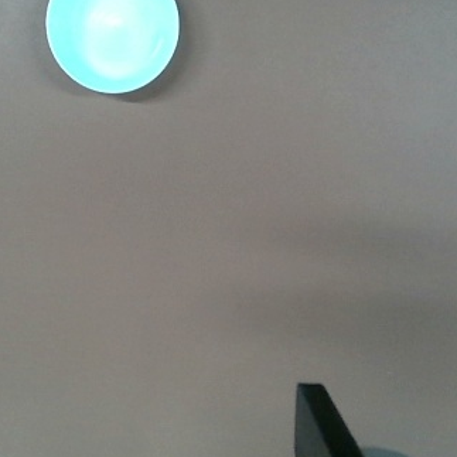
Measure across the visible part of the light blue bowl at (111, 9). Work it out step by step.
Real size ~ 12.2 cm
Opposite edges: (45, 24), (178, 24)
Size in the image = 178 - 45 = 133 px
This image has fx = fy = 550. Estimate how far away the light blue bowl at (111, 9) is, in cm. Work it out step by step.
Distance from the camera = focal length * real size / size in the image = 550 * 12.2 / 133 = 50.5 cm
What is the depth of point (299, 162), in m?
0.555
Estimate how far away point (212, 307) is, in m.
0.586
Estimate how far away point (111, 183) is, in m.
0.563
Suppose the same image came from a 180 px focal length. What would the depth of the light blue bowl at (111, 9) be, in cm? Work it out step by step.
Distance from the camera = focal length * real size / size in the image = 180 * 12.2 / 133 = 16.5 cm
